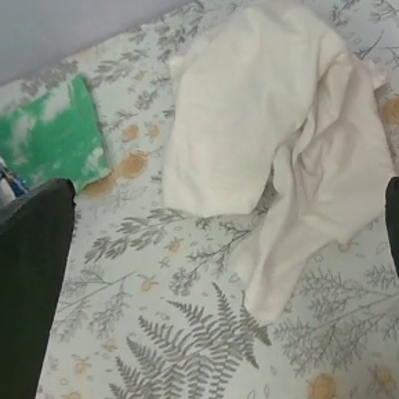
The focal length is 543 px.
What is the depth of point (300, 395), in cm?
39.5
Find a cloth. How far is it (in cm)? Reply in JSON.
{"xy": [272, 135], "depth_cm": 42.9}
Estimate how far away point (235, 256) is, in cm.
46.2
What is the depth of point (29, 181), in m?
0.57
